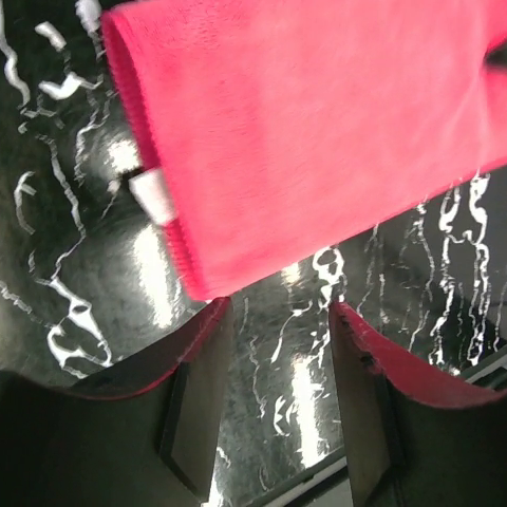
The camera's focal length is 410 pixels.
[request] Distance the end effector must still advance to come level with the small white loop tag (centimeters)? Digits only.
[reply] 7.5
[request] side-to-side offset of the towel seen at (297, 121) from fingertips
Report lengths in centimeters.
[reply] 0.8 to the right
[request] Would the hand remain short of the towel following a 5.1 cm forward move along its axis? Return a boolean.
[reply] true
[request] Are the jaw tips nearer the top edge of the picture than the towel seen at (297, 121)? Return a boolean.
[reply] false
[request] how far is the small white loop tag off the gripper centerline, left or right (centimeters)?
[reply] 6.6 to the left
